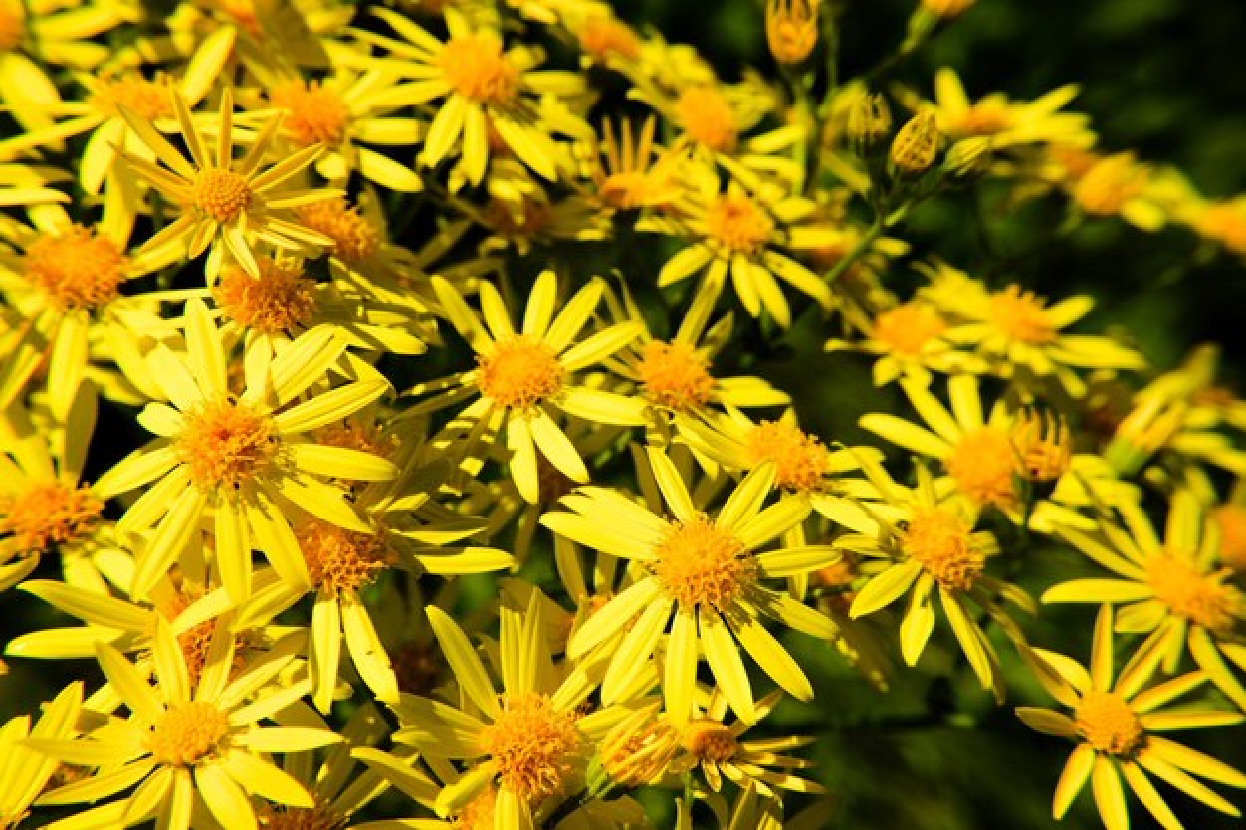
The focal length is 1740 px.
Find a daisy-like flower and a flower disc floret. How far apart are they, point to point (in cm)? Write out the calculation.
Daisy-like flower: pixel (239, 454), depth ≈ 13.2 cm
Flower disc floret: pixel (532, 745), depth ≈ 13.1 cm
Difference across the image ≈ 3.1 cm
Depth difference = 13.2 − 13.1 = 0.1 cm
Distance = √(difference across the image² + depth difference²) = √(3.1² + 0.1²) = 3.1 cm
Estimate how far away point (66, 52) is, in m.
0.161
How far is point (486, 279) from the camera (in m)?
0.163
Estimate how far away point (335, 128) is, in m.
0.157
